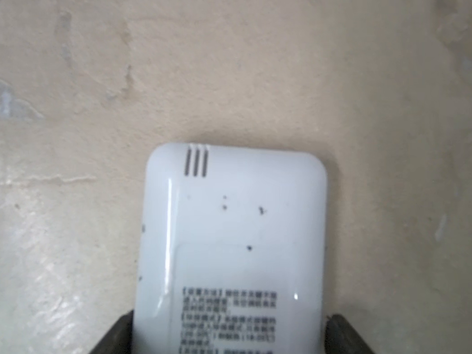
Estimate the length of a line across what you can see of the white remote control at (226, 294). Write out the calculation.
Physical size ≈ 5.2 cm
Edges: (136, 289), (322, 301)
Apparent size = √((322 − 136)² + (301 − 289)²) = 186 px
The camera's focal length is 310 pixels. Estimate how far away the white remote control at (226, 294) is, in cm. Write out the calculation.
Distance = focal length × physical size ÷ apparent size = 310 × 5.2 ÷ 186 = 8.7 cm
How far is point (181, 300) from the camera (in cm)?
8.2
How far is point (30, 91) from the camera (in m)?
0.10
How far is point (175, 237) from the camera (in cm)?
8.5
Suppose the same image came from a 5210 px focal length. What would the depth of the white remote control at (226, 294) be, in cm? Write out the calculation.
Distance = focal length × physical size ÷ apparent size = 5210 × 5.2 ÷ 186 = 145.7 cm
